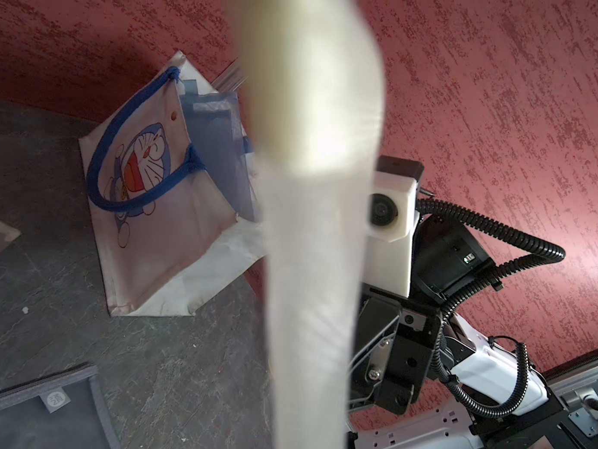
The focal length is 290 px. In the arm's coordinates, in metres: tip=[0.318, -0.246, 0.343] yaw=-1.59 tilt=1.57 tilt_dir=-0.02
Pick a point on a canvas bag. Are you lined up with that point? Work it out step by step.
Canvas bag: at (163, 251)
Going straight down, the gripper lands: below the image
Gap right in the image ≈ -0.055 m
Gap up in the image ≈ 0.293 m
Image right, in the arm's axes = (cos(yaw), sin(yaw)) = (cos(-1.59), sin(-1.59)) = (-0.019, -1.000)
Image up, in the arm's axes = (-sin(yaw), cos(yaw)) = (1.000, -0.019)
Move = gap right × image right + gap up × image up = -0.055 × (-0.019, -1.000) + 0.293 × (1.000, -0.019) = (0.294, 0.049) m
Target = tip + move = (0.318, -0.246) + (0.294, 0.049) = (0.612, -0.197) m
Length of the move = √(0.294² + 0.049²) = 0.298 m
Lined up (within 0.02 m)? 0.298 ≥ 0.02, so no
